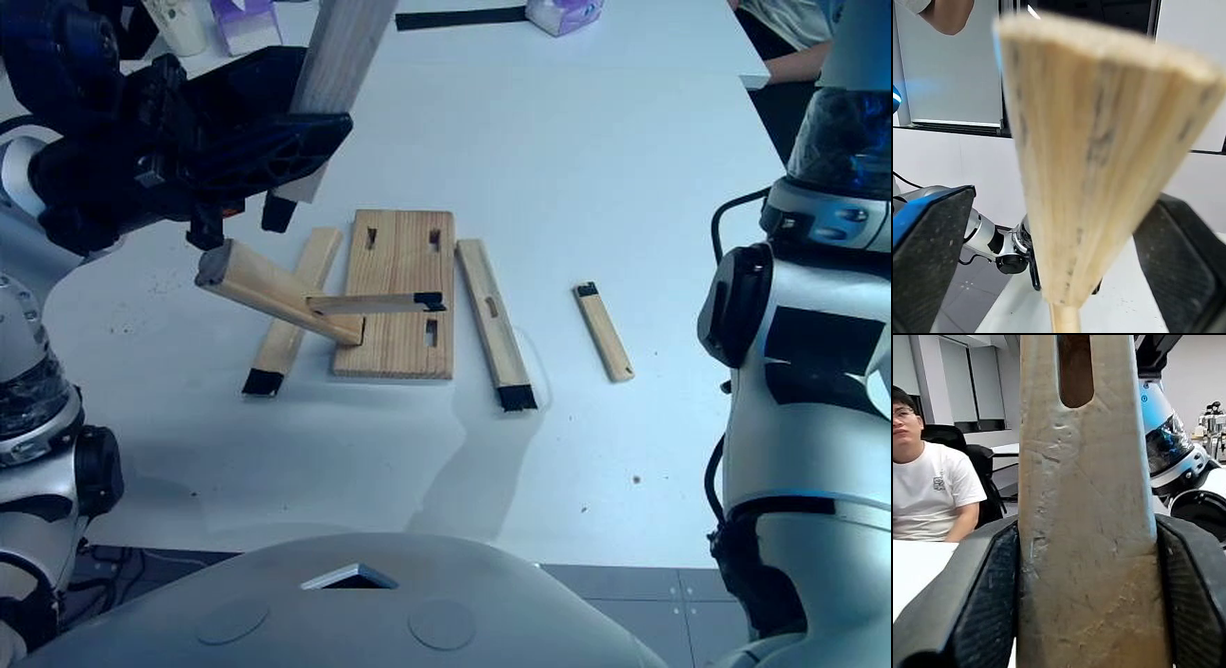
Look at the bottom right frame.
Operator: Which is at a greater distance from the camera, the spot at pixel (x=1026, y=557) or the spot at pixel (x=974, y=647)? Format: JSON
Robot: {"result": "spot at pixel (x=1026, y=557)"}
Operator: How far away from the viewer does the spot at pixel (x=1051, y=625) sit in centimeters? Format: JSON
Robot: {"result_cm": 7.4}
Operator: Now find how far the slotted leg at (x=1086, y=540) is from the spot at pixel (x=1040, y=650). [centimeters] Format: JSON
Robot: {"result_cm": 3.0}
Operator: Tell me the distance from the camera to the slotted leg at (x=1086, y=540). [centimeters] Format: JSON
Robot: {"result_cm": 7.8}
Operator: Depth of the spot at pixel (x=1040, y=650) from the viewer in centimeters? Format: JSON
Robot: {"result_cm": 7.4}
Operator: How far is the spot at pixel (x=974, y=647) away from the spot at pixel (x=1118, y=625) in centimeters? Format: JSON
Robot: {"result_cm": 3.4}
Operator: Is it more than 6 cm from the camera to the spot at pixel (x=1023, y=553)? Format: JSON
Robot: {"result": true}
